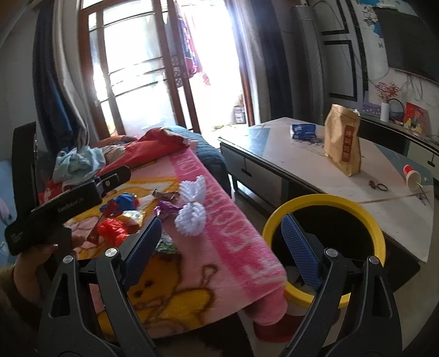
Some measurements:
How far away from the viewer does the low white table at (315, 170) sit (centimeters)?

60.0 cm

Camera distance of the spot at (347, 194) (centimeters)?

44.4 cm

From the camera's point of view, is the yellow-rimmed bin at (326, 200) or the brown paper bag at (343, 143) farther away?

the brown paper bag

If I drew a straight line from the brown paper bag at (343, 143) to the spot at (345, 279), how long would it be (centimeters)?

62.6 cm

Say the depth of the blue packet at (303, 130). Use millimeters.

881 mm

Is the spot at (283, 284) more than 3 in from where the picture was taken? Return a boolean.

true

